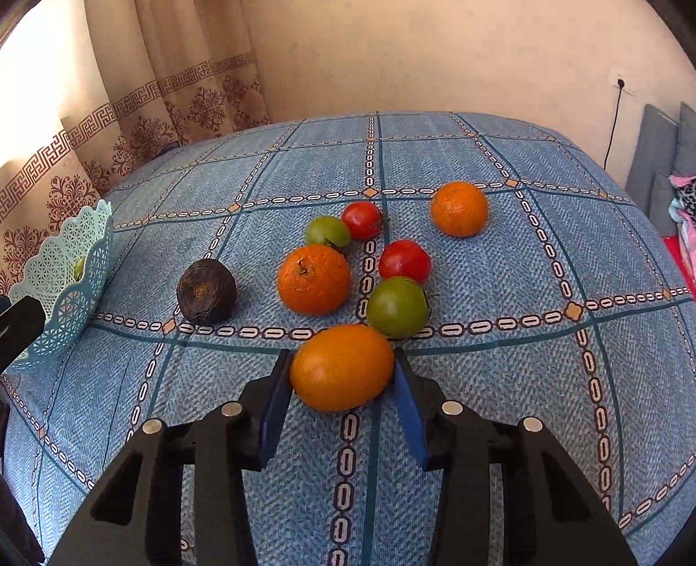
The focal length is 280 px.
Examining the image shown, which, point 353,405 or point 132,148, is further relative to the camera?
point 132,148

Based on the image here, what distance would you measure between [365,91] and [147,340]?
103.1 cm

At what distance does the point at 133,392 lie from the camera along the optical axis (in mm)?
125

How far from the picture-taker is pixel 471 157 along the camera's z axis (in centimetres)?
24.0

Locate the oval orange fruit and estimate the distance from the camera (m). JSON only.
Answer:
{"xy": [342, 367], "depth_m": 0.099}

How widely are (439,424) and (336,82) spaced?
3.558 feet

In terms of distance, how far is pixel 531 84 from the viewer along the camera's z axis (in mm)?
660

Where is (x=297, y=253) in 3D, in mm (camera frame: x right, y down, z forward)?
(-25, -15, 138)

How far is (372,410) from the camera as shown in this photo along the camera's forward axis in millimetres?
113

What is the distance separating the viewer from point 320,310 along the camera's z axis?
0.138 meters

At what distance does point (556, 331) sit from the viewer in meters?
0.117

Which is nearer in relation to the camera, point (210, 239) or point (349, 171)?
point (210, 239)

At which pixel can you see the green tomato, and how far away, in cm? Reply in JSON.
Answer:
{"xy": [397, 307], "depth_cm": 12.1}

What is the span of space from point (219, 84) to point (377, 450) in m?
0.887

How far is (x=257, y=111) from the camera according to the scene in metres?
0.888

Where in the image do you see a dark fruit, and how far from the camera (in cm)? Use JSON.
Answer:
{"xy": [206, 291], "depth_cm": 14.6}

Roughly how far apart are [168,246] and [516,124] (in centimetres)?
48.1

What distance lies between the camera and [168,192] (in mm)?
280

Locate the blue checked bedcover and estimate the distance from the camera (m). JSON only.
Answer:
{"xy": [502, 267], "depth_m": 0.151}

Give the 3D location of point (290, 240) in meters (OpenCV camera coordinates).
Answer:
(-0.042, -0.031, 0.196)

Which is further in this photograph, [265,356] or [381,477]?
[265,356]

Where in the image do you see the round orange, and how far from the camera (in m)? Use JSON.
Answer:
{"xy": [313, 279], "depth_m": 0.131}
